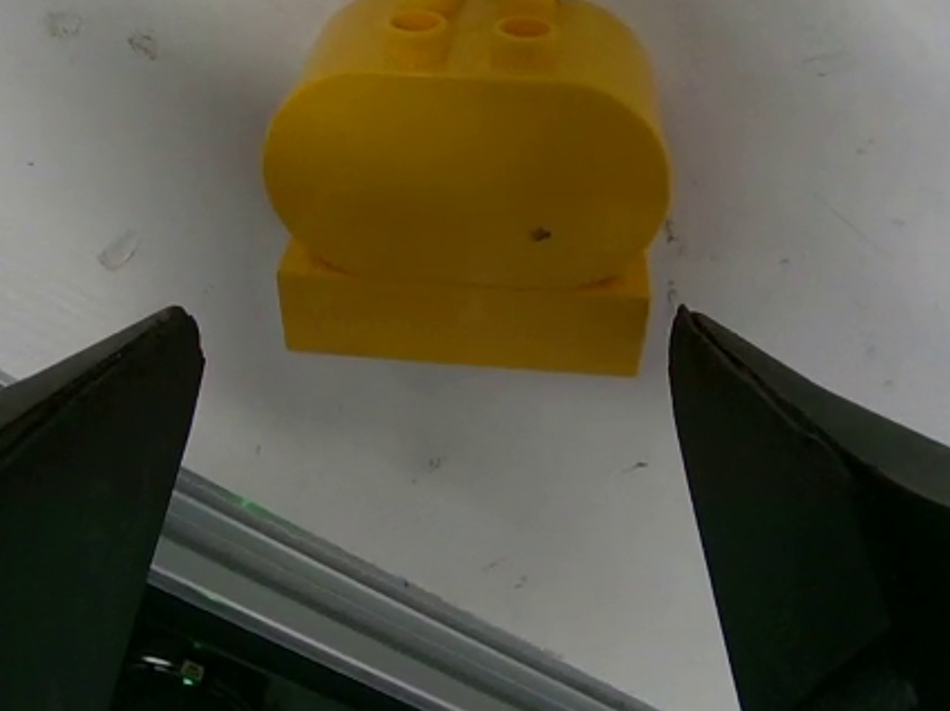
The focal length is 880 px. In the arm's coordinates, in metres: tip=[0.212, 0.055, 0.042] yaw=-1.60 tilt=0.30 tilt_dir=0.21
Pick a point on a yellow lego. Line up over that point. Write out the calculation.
Yellow lego: at (466, 155)
Where the gripper would land: (434, 318)
Offset right in the image: about 0.005 m
Offset up in the image: about 0.033 m
Image right, in the arm's axes = (cos(yaw), sin(yaw)) = (cos(-1.60), sin(-1.60)) = (-0.029, -1.000)
Image up, in the arm's axes = (-sin(yaw), cos(yaw)) = (1.000, -0.029)
Move = offset right * image right + offset up * image up = 0.005 * (-0.029, -1.000) + 0.033 * (1.000, -0.029) = (0.033, -0.006) m
New position = tip + move = (0.212, 0.055) + (0.033, -0.006) = (0.245, 0.049) m
Distance to move = sqrt(0.033^2 + (-0.006)^2) = 0.034 m
Lined up to begin with (within 0.02 m)? 0.034 >= 0.02, so no
